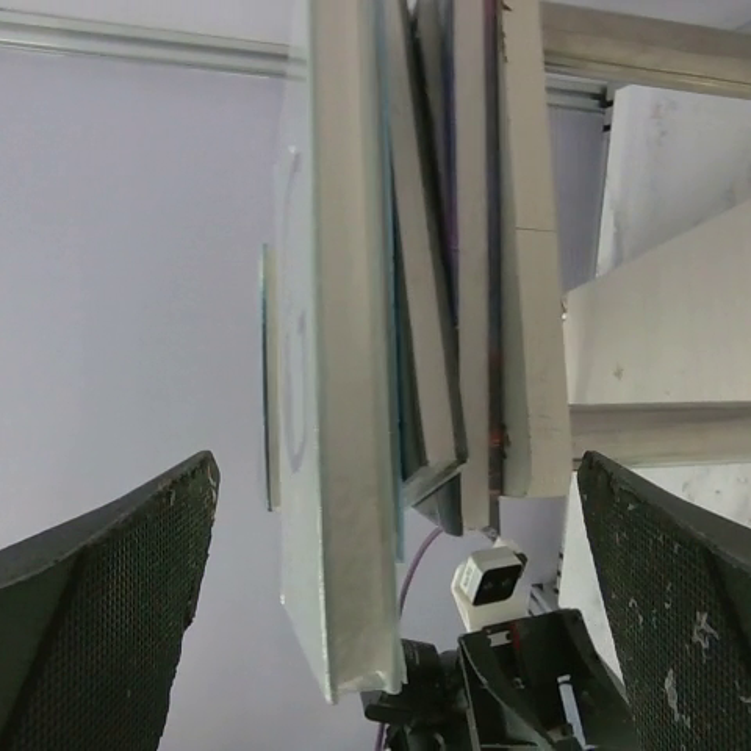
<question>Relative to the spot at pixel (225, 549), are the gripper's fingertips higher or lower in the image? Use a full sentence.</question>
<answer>The gripper's fingertips are higher in the image.</answer>
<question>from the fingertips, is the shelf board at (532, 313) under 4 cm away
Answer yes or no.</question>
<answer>no</answer>
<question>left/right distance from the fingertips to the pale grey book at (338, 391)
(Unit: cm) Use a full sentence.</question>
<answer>To line the gripper up with the pale grey book at (338, 391), it needs to move 1.5 cm to the left.</answer>
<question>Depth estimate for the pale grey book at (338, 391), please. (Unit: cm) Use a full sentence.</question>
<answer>The pale grey book at (338, 391) lies at roughly 15.9 cm from the camera.</answer>
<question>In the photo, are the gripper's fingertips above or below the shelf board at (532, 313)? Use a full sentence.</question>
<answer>The gripper's fingertips appear below the shelf board at (532, 313) in the photo.</answer>
